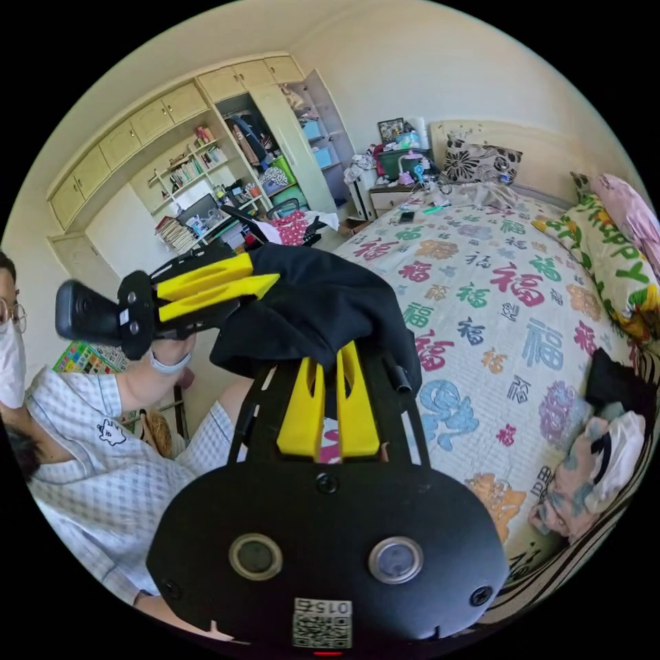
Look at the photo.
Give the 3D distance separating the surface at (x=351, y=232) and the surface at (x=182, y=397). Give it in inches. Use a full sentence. distance from the surface at (x=351, y=232) to the surface at (x=182, y=397) is roughly 98.9 inches
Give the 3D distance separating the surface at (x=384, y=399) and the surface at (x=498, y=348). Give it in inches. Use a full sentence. distance from the surface at (x=384, y=399) to the surface at (x=498, y=348) is roughly 20.6 inches
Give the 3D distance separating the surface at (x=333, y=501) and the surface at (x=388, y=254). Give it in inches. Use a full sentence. distance from the surface at (x=333, y=501) to the surface at (x=388, y=254) is roughly 36.3 inches
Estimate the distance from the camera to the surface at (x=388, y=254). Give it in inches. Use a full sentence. The camera is separated from the surface at (x=388, y=254) by 32.2 inches.
